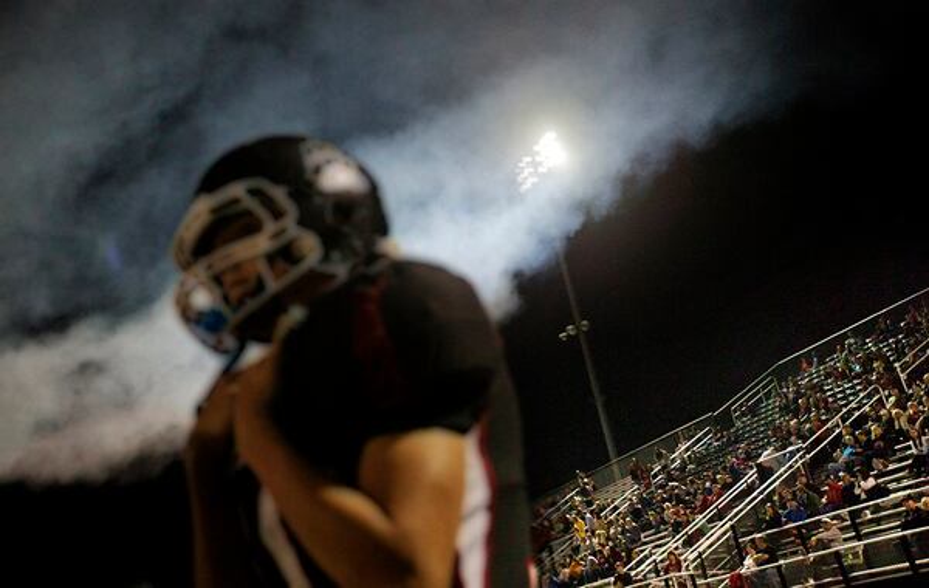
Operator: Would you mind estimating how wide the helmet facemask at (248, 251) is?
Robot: roughly 0.7 feet
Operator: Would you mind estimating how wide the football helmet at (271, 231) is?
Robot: roughly 0.7 feet
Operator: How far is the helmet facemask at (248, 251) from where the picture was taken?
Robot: roughly 4.4 feet
